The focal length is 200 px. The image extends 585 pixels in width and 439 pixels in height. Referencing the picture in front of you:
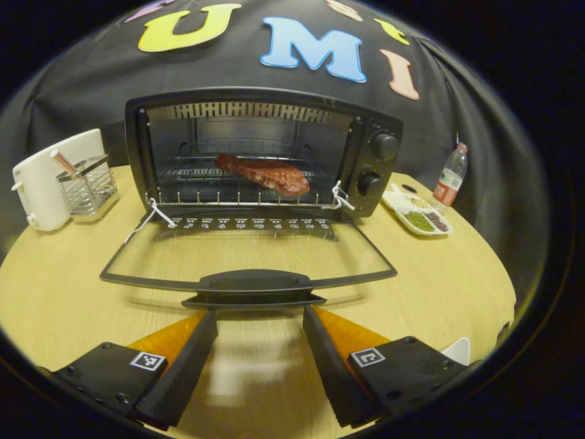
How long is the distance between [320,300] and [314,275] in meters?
0.079

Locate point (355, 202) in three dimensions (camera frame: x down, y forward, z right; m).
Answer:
(-0.032, 0.304, 0.103)

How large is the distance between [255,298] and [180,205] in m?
0.206

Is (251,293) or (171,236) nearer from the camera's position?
(251,293)

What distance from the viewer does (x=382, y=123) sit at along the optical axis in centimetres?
22.1

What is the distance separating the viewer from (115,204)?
277 millimetres

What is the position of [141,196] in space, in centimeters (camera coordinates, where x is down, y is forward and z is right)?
(-4.1, 22.0, -21.8)

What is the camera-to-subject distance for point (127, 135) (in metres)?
0.155

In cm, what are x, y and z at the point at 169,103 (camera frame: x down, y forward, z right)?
(-15.3, 15.1, -13.0)

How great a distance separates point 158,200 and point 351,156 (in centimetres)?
29.4

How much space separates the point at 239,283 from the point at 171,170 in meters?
0.271

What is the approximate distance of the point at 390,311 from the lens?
20.0 centimetres

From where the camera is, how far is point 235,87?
0.526 ft

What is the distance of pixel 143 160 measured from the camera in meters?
0.191

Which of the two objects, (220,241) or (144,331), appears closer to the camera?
(144,331)

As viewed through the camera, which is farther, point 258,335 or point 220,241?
point 220,241

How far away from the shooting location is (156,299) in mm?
159

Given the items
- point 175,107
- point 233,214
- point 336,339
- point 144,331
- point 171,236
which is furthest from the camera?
point 233,214

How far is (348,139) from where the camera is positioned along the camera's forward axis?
24.7cm

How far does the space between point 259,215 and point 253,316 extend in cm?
17.8

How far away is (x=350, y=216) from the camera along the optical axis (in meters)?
0.326

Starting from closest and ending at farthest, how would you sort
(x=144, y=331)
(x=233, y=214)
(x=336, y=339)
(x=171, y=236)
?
(x=336, y=339)
(x=144, y=331)
(x=171, y=236)
(x=233, y=214)

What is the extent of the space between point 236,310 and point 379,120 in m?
0.300
